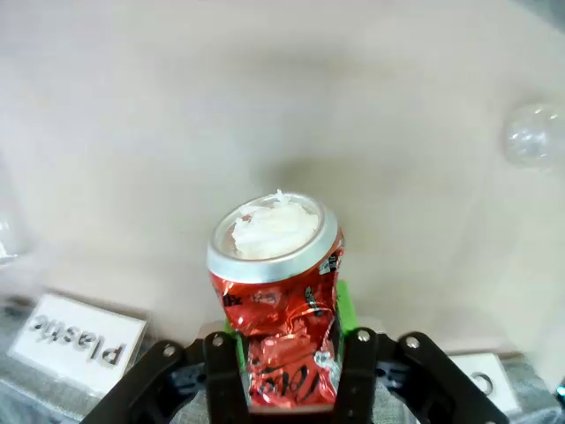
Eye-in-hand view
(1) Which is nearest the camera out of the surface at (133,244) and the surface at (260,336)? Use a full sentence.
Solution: Depth-wise, of the surface at (133,244) and the surface at (260,336), the nearer is the surface at (260,336).
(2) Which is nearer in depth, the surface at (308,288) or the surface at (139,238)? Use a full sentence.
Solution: Of the surface at (139,238) and the surface at (308,288), the one nearer the lens is the surface at (308,288).
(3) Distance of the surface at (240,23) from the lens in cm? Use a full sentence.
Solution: The surface at (240,23) lies at roughly 18 centimetres from the camera.
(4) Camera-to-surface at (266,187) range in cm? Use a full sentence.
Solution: The distance from the camera to the surface at (266,187) is 22 centimetres.
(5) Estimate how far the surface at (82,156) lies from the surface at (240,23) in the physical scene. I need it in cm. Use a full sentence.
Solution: The real-world distance between the surface at (240,23) and the surface at (82,156) is approximately 15 centimetres.
